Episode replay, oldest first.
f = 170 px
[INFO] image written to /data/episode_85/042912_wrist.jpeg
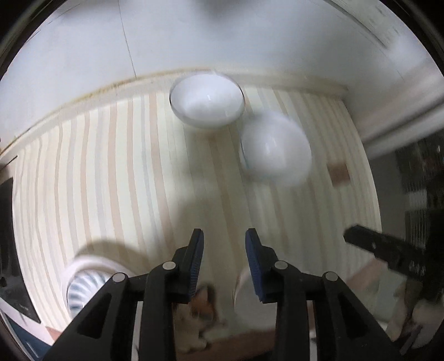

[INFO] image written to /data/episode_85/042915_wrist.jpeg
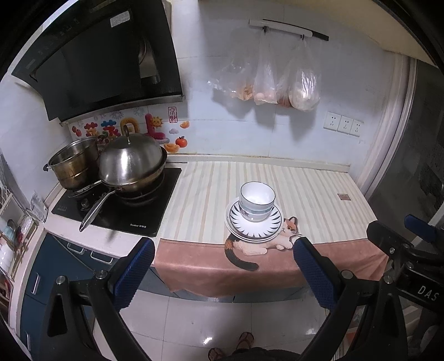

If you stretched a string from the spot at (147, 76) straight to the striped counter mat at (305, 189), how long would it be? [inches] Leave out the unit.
33.0
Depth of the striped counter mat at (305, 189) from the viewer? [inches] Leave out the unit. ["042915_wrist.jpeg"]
28.9
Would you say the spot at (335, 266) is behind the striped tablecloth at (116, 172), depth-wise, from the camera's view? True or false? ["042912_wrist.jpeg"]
True.
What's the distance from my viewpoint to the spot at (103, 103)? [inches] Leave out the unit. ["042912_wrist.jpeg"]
9.7
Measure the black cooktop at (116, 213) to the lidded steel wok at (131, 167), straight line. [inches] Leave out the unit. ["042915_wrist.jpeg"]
8.6
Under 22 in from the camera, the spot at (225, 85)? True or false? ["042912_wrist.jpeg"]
True.
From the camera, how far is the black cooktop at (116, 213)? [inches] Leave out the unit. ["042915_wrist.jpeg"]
23.3
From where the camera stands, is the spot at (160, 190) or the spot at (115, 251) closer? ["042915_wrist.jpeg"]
spot at (115, 251)
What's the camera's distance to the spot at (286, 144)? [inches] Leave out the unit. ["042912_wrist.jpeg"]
10.9
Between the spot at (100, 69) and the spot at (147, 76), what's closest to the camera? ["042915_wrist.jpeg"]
spot at (100, 69)
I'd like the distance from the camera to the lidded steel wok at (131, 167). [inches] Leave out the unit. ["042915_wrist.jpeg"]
20.9
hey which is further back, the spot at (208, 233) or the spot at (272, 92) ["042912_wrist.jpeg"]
spot at (272, 92)
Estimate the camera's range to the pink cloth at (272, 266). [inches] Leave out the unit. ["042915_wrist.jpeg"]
18.4
